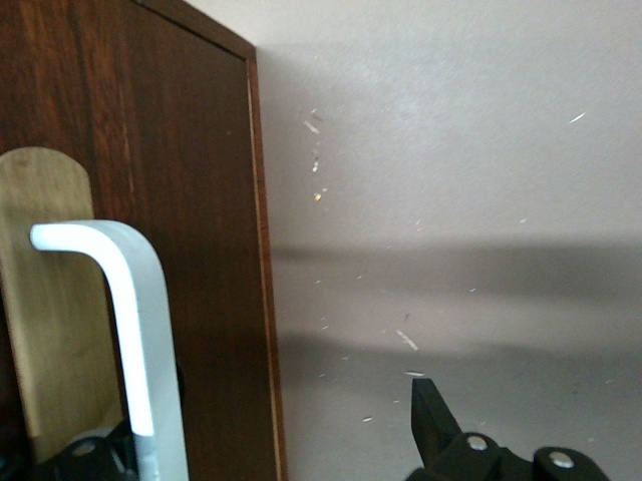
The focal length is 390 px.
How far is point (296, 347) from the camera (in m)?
0.266
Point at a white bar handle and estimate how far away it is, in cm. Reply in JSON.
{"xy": [127, 260], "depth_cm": 10.2}
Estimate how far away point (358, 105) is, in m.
0.224
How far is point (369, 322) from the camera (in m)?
0.246
